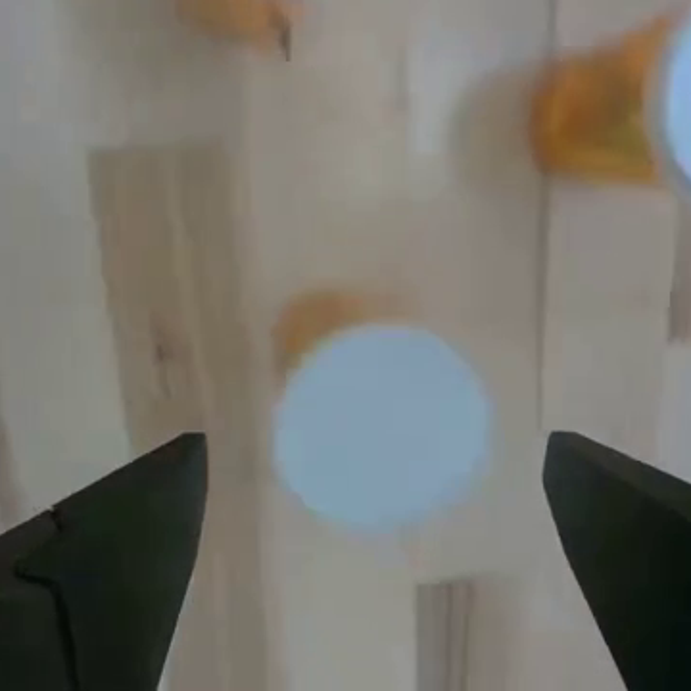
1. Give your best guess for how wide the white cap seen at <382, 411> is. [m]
Approximately 0.045 metres.
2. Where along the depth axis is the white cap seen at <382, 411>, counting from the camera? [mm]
Approximately 128 millimetres.
